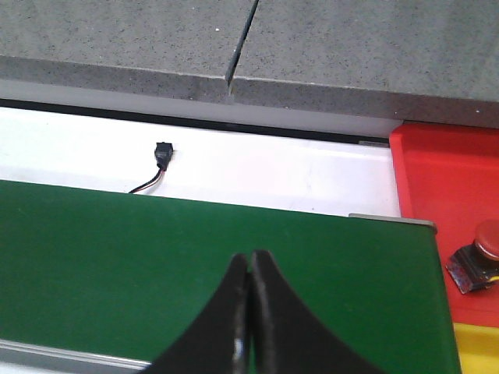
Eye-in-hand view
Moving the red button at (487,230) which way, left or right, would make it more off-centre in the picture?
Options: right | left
right
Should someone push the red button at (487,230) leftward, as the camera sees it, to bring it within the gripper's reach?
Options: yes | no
yes
